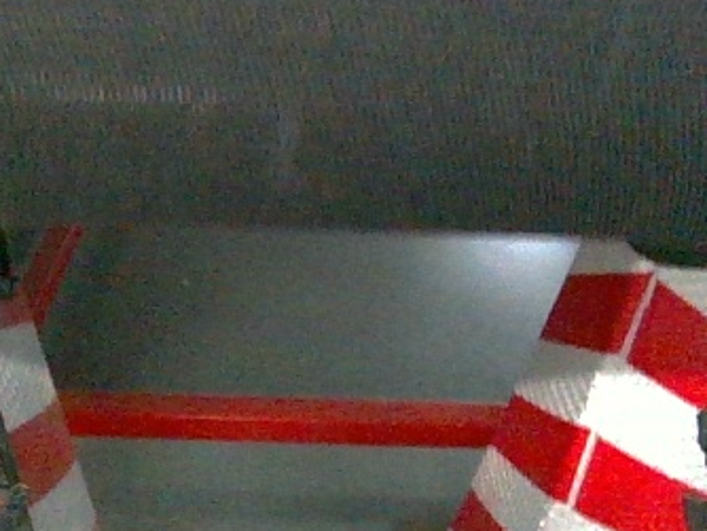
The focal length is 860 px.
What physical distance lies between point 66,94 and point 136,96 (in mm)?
12

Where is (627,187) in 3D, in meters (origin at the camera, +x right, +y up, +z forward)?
(0.050, 0.014, 0.160)

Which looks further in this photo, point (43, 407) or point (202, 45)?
point (43, 407)

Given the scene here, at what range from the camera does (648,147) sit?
15.6cm

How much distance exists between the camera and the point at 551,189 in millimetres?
160

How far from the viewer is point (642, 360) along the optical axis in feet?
2.029

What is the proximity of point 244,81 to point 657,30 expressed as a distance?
0.070 m

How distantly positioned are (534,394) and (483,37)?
619mm

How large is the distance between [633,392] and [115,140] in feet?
1.795

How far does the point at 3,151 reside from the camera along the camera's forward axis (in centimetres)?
15.0

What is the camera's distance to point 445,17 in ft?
0.478

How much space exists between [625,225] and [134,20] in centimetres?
9.7

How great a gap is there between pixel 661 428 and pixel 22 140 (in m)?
0.586

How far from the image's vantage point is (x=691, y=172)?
0.159m

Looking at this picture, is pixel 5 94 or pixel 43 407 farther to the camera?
pixel 43 407

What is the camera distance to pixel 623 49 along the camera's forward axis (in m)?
0.150

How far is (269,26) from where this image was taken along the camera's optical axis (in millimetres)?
144

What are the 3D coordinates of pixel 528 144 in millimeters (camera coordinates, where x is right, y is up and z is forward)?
(30, 21, 154)

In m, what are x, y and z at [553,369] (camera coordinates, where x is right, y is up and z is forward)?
(0.161, -0.085, 0.709)

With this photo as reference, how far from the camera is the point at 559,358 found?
0.698m

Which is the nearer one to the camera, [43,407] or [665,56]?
[665,56]
